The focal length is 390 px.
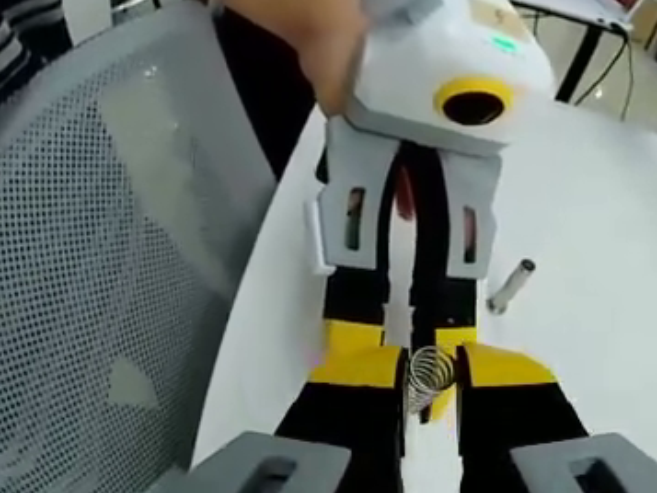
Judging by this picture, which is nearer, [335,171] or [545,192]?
[335,171]

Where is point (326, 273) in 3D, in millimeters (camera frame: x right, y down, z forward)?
(-1, 11, 158)

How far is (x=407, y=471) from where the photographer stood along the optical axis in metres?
0.204

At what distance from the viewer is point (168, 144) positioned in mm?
232

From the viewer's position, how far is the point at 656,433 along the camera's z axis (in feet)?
0.654

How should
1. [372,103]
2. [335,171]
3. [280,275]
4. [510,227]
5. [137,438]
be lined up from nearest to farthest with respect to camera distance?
1. [372,103]
2. [335,171]
3. [137,438]
4. [280,275]
5. [510,227]

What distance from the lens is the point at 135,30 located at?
18.6cm

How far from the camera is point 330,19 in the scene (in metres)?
0.179

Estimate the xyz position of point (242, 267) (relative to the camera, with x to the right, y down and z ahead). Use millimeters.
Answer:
(-69, 18, 307)

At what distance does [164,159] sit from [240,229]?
0.092 m

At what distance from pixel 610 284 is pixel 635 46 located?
4826mm

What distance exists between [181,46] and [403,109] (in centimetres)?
17.3

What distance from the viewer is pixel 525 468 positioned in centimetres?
5.1

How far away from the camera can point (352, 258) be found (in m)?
0.156

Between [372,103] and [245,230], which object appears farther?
[245,230]

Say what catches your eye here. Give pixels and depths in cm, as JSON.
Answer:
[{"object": "spring", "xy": [426, 383], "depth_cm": 12.3}]

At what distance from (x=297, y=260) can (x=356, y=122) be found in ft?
0.513

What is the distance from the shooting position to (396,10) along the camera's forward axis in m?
0.118
